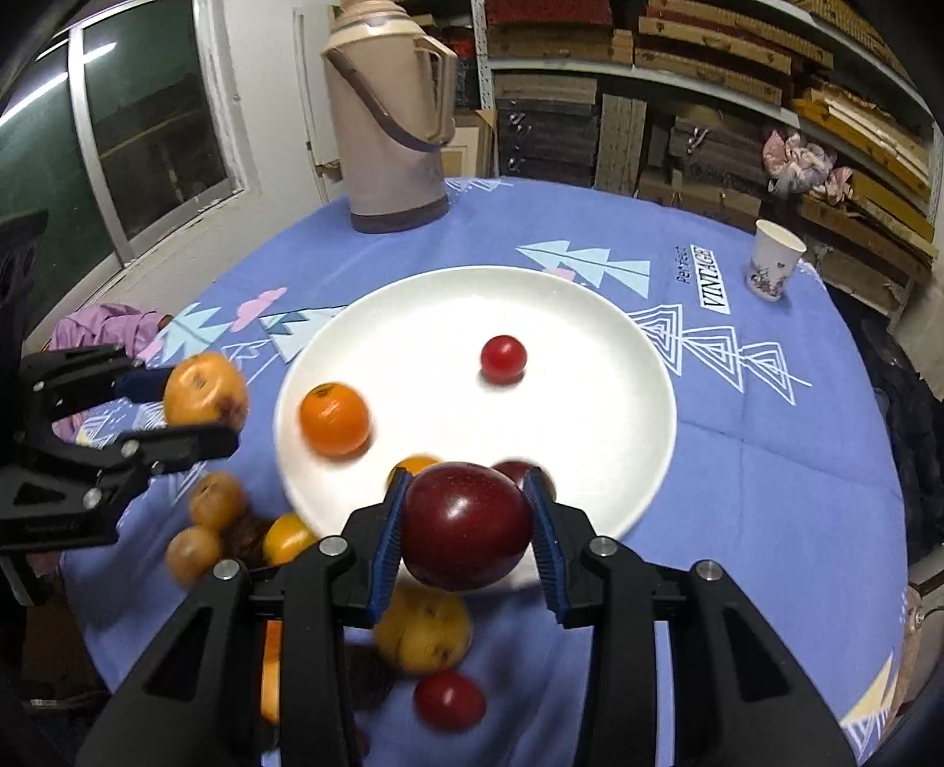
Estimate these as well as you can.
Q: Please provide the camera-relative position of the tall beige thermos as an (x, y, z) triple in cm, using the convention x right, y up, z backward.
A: -9.3, 34.3, -36.0
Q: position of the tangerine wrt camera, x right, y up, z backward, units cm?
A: -7.5, -1.8, -19.8
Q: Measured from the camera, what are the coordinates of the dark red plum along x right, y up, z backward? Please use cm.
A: 0.0, -3.6, -8.8
